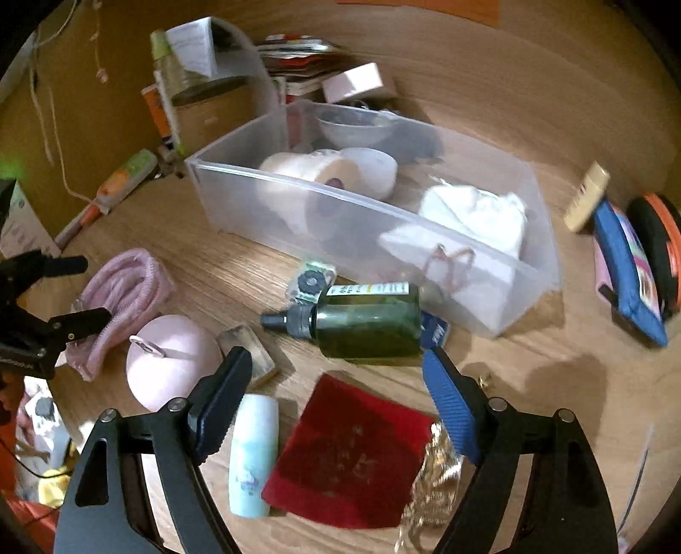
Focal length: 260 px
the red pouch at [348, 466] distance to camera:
10.8 cm
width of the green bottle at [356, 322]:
3.9 cm
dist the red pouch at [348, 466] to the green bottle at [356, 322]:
7.5 cm
